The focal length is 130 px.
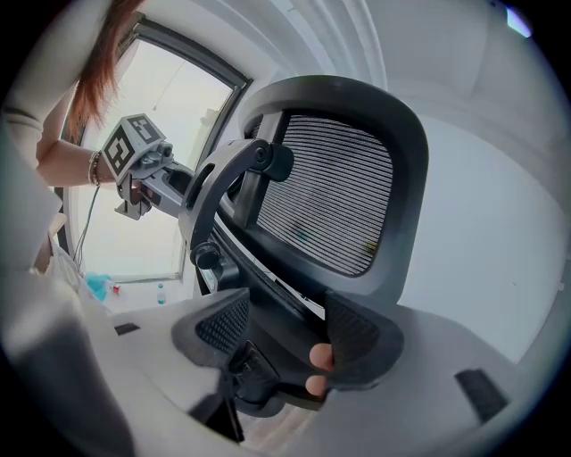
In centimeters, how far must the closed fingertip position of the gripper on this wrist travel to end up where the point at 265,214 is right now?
6.6

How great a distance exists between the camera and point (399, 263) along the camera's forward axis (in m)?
0.08

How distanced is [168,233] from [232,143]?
1037 mm

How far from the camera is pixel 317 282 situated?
94 mm

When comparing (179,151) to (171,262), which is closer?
(179,151)

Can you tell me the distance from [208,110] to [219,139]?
22.1 cm

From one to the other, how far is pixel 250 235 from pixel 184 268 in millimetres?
1097

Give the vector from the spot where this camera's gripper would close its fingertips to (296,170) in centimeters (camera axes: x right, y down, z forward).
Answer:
(1.6, -10.3, 0.7)

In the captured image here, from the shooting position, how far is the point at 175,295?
3.014 ft

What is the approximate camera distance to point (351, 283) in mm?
88

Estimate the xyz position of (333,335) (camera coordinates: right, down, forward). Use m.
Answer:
(0.032, 0.073, 0.073)

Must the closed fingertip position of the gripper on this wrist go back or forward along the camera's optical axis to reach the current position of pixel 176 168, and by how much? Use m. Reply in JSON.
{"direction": "forward", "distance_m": 0.104}

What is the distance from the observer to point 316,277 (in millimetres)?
95

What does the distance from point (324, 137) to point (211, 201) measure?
108mm

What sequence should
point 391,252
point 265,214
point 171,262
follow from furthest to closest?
point 171,262
point 265,214
point 391,252

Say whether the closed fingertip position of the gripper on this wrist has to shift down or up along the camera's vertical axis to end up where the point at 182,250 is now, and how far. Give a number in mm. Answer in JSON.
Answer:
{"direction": "down", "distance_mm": 122}

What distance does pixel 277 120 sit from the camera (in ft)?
0.35

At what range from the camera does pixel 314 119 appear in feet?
0.34

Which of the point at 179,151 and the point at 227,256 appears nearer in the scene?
the point at 227,256

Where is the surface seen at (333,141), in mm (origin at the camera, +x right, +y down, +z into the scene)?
(41, -74, 102)

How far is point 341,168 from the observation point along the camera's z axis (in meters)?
0.10

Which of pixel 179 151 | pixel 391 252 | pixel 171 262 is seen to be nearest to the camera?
pixel 391 252

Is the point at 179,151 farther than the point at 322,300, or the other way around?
the point at 179,151

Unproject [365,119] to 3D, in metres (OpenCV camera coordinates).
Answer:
(0.065, -0.088, 0.083)

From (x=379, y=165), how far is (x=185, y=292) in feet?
4.44

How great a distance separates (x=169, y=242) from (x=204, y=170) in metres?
1.04

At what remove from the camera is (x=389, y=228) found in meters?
0.09
